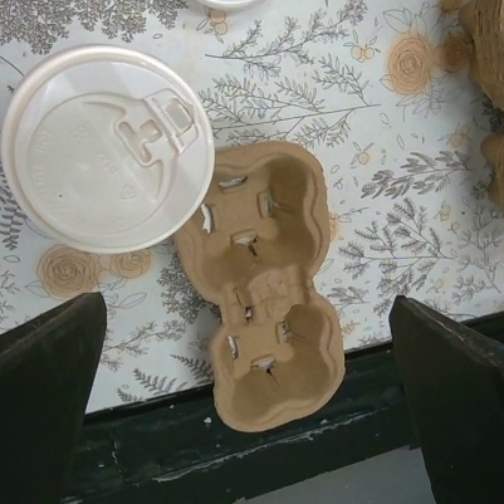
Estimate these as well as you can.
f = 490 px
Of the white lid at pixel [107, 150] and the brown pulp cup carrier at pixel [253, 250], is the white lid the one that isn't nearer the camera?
no

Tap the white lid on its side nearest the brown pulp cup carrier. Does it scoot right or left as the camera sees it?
left

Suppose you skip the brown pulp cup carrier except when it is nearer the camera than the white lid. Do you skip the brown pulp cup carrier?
yes

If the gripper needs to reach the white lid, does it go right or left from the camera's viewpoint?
left

